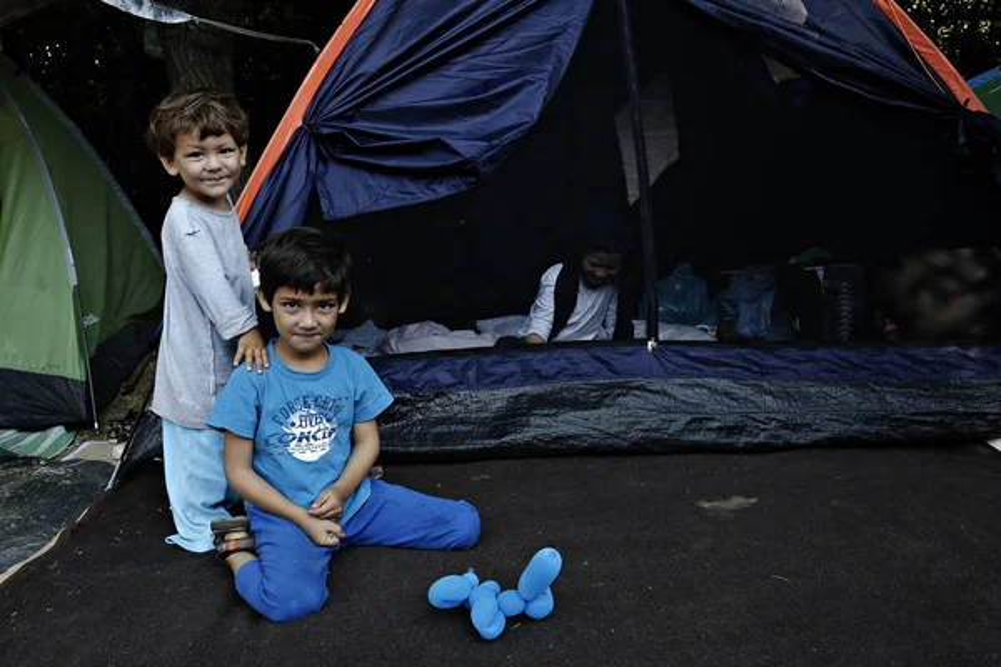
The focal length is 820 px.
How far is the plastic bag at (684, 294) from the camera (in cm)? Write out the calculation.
Endpoints: (685, 262), (684, 325)
Actual size ~ 24.2 cm
Size in the image = sqrt((685 - 684)**2 + (325 - 262)**2) = 63 px
Depth = focal length * actual size / size in the image = 820 * 24.2 / 63 = 315.0 cm
